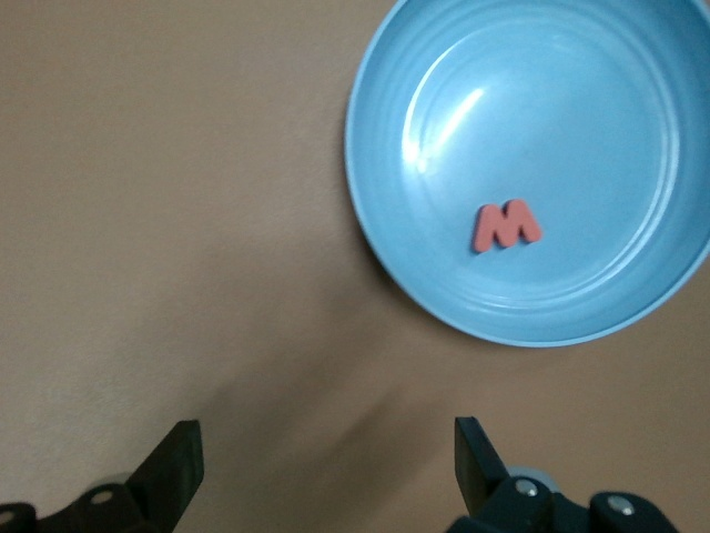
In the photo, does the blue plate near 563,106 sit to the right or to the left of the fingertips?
Right
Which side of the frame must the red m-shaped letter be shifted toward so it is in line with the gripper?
Left
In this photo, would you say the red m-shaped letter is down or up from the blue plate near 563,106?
Down
